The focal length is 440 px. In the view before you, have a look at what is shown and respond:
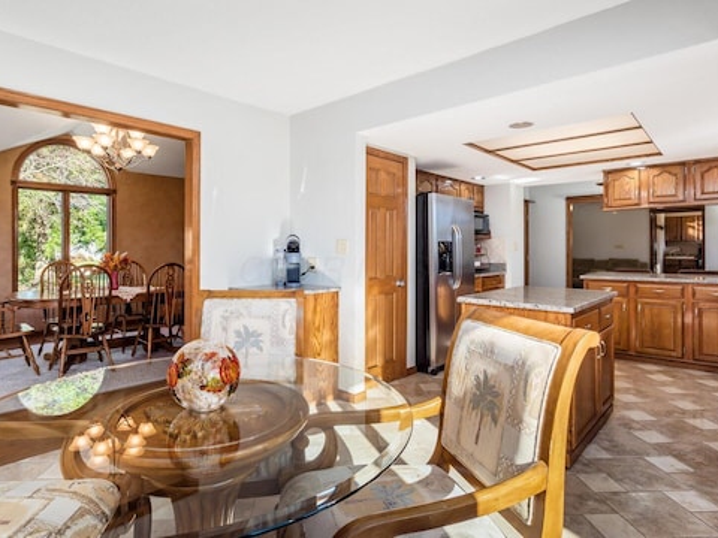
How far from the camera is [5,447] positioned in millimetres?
1628

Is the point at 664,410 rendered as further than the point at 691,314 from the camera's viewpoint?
No

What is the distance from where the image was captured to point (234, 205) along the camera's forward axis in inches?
129

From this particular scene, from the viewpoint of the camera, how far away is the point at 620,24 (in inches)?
84.2

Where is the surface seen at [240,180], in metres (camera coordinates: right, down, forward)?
(-0.90, -0.67, 3.31)

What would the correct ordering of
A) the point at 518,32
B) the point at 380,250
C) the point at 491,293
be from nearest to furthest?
the point at 518,32 → the point at 491,293 → the point at 380,250

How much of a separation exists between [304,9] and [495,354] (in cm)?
178

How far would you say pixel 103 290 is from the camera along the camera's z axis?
13.4 ft

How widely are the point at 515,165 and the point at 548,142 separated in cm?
72

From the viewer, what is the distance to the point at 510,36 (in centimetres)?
239

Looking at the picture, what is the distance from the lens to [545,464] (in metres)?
1.04

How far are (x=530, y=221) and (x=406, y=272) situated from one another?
4427 millimetres

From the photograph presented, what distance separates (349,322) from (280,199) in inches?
45.6

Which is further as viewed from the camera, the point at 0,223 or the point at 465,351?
the point at 0,223

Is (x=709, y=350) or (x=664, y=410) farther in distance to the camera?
(x=709, y=350)

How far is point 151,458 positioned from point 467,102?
7.98 feet

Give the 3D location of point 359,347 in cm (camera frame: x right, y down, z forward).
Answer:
(0, 60, 340)

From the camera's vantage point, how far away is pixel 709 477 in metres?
2.33

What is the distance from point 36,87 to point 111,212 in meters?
4.52

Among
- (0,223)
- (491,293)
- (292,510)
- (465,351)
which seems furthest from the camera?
(0,223)

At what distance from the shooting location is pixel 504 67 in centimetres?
249

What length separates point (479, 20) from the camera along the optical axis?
2.20m

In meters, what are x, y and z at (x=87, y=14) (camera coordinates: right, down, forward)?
(-1.32, -1.24, 2.09)
